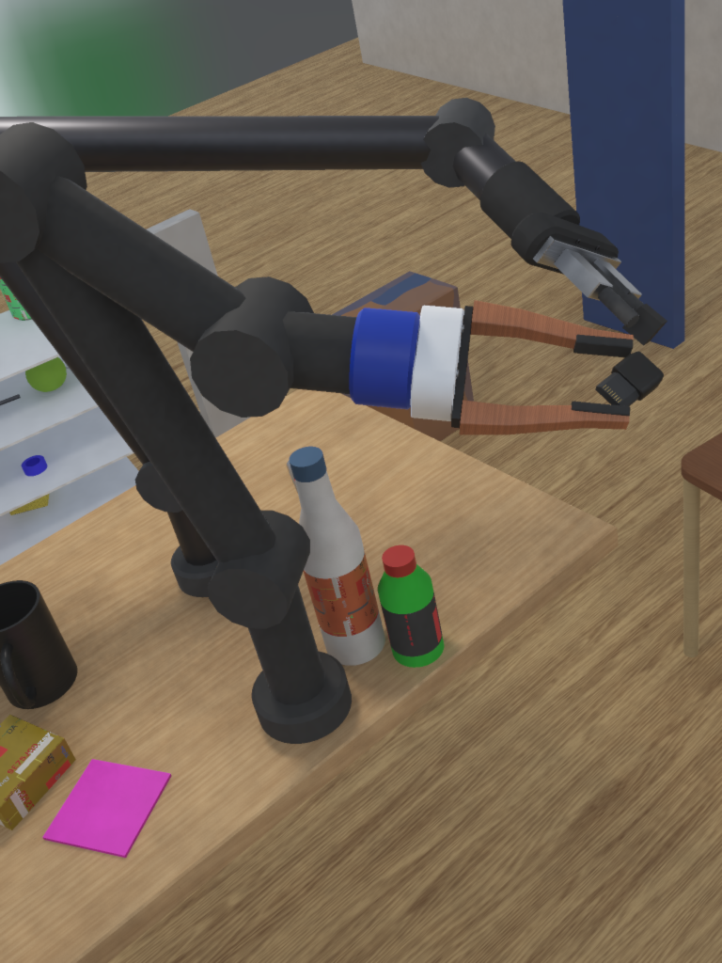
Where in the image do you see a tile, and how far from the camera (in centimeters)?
[107, 808], 92.1 centimeters

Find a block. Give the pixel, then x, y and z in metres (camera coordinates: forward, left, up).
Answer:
(646, 324), at (0.833, -0.229, 0.126)

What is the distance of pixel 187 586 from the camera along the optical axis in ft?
3.68

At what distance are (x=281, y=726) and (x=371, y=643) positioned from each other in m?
0.13

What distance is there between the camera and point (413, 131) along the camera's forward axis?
93.6cm

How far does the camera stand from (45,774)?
3.105ft

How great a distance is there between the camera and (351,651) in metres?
1.00

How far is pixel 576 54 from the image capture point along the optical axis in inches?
103.14

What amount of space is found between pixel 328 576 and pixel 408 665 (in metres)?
0.13

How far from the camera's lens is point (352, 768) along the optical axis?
76.39 inches

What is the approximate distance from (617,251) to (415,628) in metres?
0.39

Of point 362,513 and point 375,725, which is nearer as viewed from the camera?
point 375,725

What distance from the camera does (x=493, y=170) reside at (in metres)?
0.91

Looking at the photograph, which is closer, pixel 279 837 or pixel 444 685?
pixel 444 685

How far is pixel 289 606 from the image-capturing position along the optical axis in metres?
0.85

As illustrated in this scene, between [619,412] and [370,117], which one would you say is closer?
[619,412]

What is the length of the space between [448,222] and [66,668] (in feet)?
10.17

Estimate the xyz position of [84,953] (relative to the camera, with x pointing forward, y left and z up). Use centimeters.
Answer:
(81.6, 21.8, -37.1)

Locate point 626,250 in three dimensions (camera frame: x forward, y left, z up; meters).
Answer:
(2.827, -0.724, 0.629)
